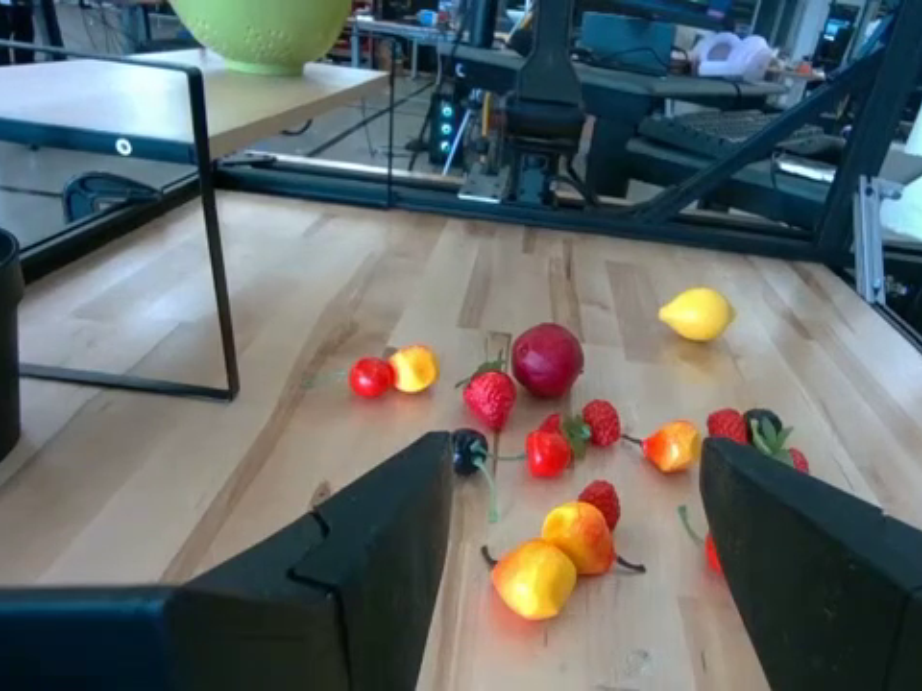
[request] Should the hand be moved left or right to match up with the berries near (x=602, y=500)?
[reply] right
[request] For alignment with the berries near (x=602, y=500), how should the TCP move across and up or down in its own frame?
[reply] 2.8 centimeters right; 11.7 centimeters down
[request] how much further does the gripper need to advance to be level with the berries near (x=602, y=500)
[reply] about 16.5 centimeters
